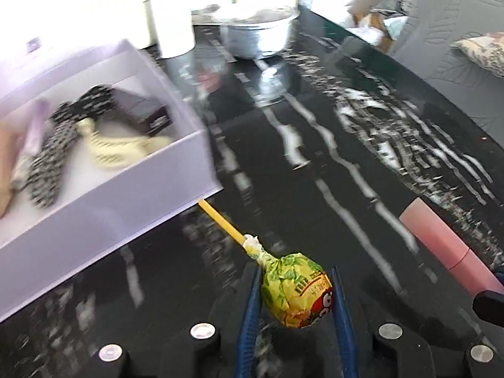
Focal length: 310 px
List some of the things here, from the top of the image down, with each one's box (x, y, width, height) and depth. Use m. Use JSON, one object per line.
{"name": "metal pot", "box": [220, 10, 79, 50], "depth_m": 0.311}
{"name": "black patterned scrunchie", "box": [27, 85, 88, 123], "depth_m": 0.185}

